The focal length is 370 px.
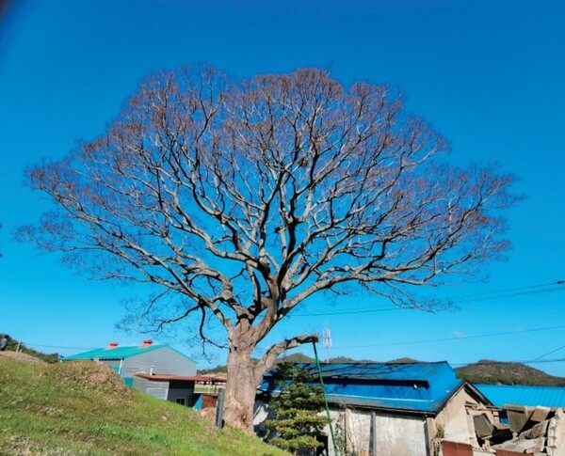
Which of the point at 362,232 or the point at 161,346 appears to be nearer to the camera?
the point at 362,232

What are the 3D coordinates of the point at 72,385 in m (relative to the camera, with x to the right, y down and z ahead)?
(-4.70, 3.51, 8.23)

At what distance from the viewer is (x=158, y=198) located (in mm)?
12195

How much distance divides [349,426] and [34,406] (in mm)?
11790

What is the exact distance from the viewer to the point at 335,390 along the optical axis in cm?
1593

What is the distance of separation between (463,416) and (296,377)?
6.46 m

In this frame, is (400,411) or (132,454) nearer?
(132,454)

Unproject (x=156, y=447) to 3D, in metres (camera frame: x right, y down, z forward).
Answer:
(-1.80, 3.15, 5.29)

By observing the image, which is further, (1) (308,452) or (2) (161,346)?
(2) (161,346)

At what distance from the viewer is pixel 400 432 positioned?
13.0 m

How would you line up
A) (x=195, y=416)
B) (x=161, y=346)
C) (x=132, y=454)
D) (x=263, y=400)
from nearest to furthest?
(x=132, y=454) → (x=195, y=416) → (x=263, y=400) → (x=161, y=346)

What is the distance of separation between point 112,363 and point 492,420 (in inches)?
1159

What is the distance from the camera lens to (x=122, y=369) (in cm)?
3159

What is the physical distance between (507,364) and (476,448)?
121ft

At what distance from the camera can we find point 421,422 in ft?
41.5

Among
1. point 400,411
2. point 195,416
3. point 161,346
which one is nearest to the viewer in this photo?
point 195,416

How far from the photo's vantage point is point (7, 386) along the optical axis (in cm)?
668

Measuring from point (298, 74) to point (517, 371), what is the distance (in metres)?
46.7

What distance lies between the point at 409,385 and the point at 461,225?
6.69 meters

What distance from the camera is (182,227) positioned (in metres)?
12.7

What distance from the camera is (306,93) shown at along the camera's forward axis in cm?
962

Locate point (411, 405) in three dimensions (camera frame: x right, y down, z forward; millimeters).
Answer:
(4534, 6277, 13008)

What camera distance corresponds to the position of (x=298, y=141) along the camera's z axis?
10047mm
